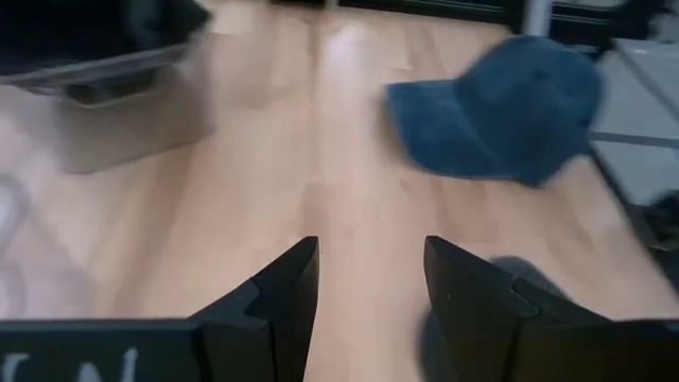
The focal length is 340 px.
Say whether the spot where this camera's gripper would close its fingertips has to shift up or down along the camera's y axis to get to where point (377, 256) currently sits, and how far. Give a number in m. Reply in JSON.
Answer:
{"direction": "down", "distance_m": 0.034}

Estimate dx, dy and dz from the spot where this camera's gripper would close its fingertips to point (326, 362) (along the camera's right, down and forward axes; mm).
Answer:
(-22, 99, 131)

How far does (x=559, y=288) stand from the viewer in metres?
0.302

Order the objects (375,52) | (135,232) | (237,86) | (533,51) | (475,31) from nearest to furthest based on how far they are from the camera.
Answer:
(135,232) → (533,51) → (237,86) → (375,52) → (475,31)

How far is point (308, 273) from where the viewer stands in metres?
0.087

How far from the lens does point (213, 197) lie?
310 mm

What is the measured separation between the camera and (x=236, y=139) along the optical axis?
356 millimetres

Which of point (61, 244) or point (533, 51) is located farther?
point (533, 51)

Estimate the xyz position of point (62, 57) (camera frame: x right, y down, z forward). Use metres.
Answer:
(-0.200, -0.098, 0.242)

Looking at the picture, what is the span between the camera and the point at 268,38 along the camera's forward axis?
1.571 feet

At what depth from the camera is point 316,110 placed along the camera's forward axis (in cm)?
40.0

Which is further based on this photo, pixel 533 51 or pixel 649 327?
pixel 533 51

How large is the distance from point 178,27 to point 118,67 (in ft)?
0.199

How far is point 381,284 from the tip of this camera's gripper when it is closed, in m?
0.182

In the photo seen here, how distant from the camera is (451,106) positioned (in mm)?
366

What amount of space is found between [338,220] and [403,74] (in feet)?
0.846

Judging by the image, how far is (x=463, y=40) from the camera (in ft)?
1.800

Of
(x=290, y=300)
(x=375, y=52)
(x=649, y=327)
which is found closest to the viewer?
(x=649, y=327)

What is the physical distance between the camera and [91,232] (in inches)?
10.79

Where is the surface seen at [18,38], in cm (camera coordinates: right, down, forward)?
(-22.1, -10.6, 23.2)

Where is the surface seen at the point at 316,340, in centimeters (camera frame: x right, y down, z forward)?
(-1.9, 10.6, 24.9)

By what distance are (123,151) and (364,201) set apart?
22.5cm

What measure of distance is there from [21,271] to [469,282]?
0.318 metres

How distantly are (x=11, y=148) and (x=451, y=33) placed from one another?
1.919 ft

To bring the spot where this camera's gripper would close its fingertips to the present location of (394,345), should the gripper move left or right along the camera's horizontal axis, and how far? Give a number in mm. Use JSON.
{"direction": "right", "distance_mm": 28}

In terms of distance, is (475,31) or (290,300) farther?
(475,31)

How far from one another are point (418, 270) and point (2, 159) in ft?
1.250
